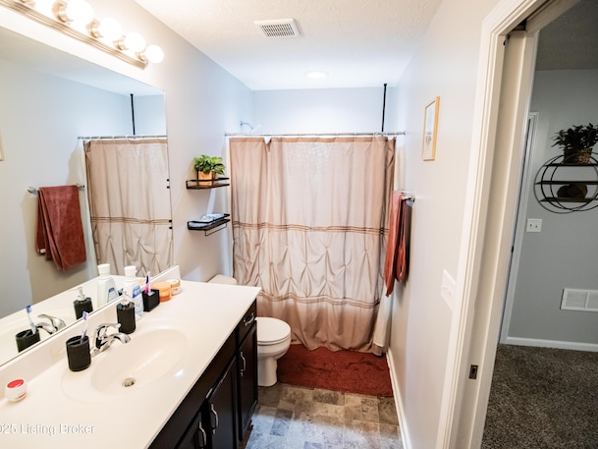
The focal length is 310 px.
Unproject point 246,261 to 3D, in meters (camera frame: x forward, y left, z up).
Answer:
(2.78, 0.48, -0.34)

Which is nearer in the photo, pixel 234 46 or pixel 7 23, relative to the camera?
pixel 7 23

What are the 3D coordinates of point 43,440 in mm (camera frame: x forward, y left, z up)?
(834, 707, -598)

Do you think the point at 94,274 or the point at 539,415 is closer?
the point at 94,274

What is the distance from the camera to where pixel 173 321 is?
1487 millimetres

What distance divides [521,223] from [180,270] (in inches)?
108

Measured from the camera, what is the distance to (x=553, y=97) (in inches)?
96.5

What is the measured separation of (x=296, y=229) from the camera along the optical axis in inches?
105

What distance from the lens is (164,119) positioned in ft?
6.02

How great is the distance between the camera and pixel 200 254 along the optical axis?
92.5 inches

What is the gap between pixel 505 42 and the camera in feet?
2.96

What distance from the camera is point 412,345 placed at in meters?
1.84

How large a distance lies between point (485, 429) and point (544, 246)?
62.0 inches

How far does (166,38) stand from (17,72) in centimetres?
97

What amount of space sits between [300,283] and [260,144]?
4.15 ft

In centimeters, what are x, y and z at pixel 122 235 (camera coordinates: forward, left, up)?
(162, 95, -6)

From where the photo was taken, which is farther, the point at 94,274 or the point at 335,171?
the point at 335,171

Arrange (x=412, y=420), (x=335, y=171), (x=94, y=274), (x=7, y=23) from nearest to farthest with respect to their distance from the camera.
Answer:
(x=7, y=23) < (x=94, y=274) < (x=412, y=420) < (x=335, y=171)

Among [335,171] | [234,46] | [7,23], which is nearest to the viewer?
[7,23]

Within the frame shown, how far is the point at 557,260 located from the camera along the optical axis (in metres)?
2.63

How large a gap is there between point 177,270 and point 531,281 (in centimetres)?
291

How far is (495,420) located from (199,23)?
10.1 ft

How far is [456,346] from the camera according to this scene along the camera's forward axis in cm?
110
